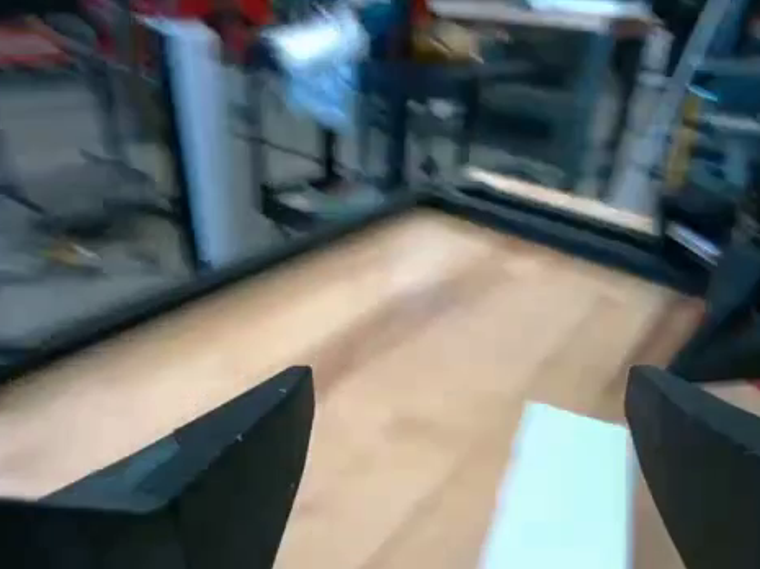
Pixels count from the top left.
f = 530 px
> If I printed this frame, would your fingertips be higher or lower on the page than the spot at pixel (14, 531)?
higher
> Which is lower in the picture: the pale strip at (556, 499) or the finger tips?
the pale strip at (556, 499)
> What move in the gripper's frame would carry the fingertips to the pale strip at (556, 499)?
right by 4.9 cm / down by 10.6 cm / forward by 9.0 cm
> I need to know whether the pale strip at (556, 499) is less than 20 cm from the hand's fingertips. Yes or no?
yes
